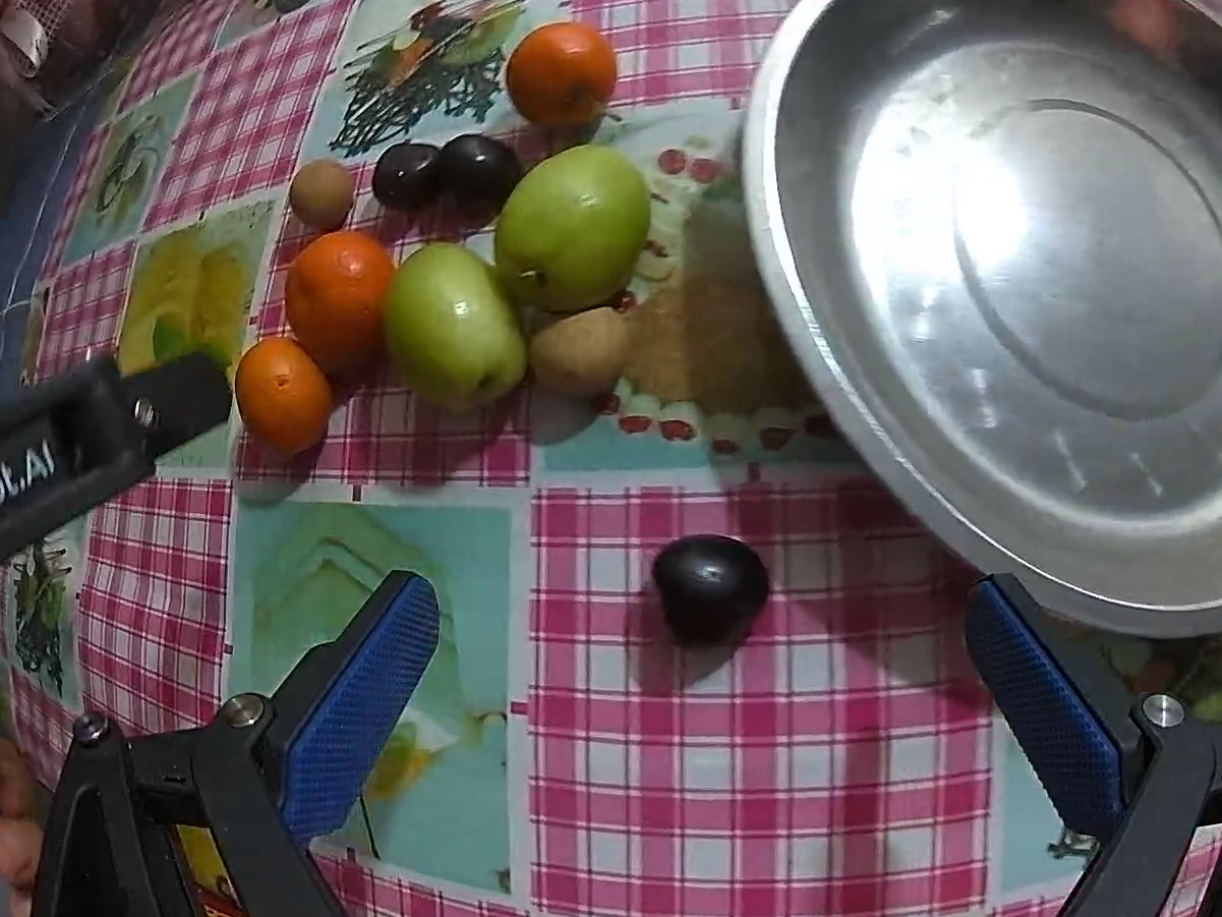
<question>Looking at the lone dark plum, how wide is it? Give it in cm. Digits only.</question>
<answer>2.7</answer>
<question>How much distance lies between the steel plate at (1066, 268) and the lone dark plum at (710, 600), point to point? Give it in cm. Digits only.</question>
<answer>14.3</answer>
